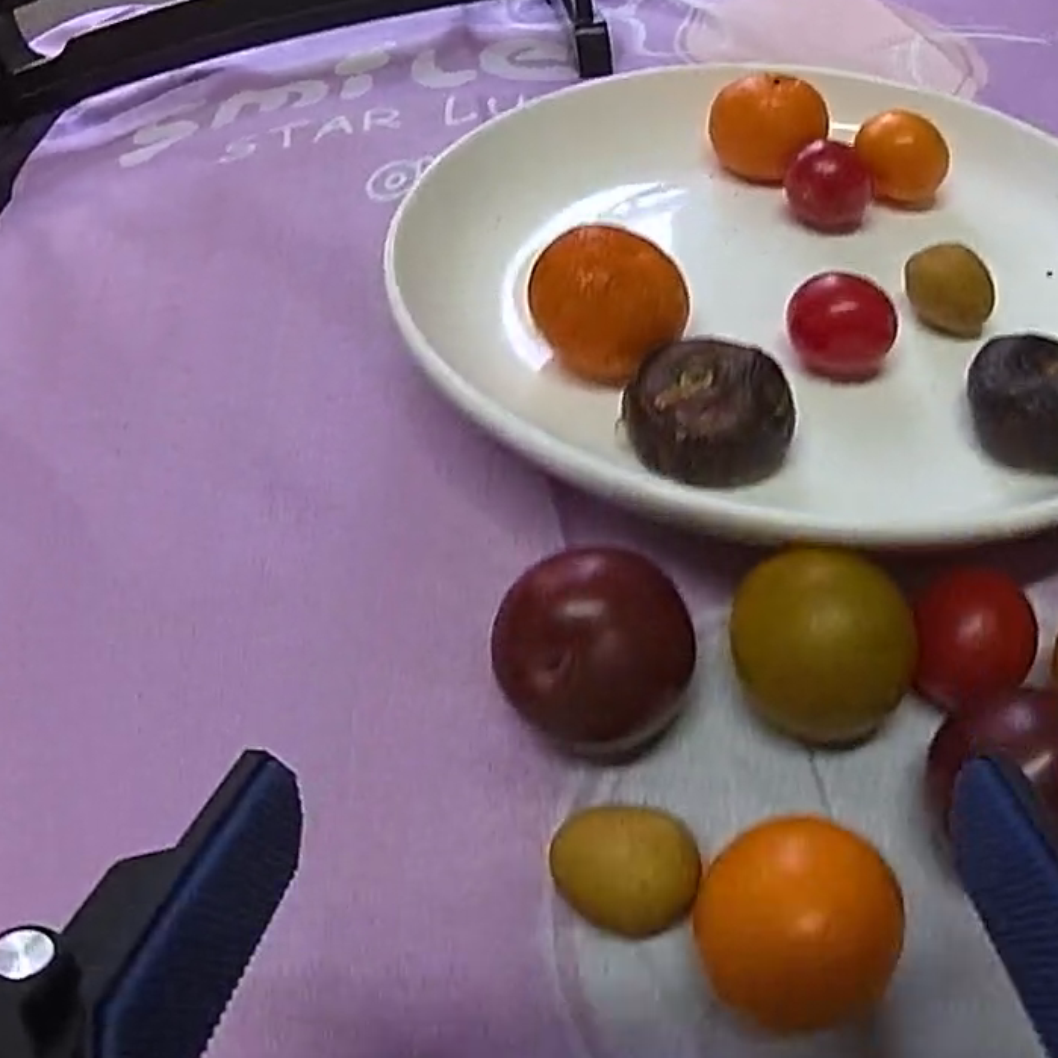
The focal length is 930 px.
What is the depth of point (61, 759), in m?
0.193
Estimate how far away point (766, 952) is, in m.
0.137
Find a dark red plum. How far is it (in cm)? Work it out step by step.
Pixel: (594, 648)
Edges: (521, 574), (670, 723)
Size in pixels = √((670 − 521)² + (723 − 574)²) = 211 px
Actual size ≈ 4.2 cm
Distance = focal length × actual size ÷ size in pixels = 930 × 4.2 ÷ 211 = 18.5 cm
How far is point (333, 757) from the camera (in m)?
0.194
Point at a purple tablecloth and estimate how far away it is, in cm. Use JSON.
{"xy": [34, 509], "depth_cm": 24.7}
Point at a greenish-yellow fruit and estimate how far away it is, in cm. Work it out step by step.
Pixel: (824, 645)
Edges: (823, 548), (823, 746)
Size in pixels = 746 − 548 = 198 px
Actual size ≈ 4.0 cm
Distance = focal length × actual size ÷ size in pixels = 930 × 4.0 ÷ 198 = 18.8 cm
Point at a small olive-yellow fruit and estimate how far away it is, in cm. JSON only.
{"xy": [627, 868], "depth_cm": 15.6}
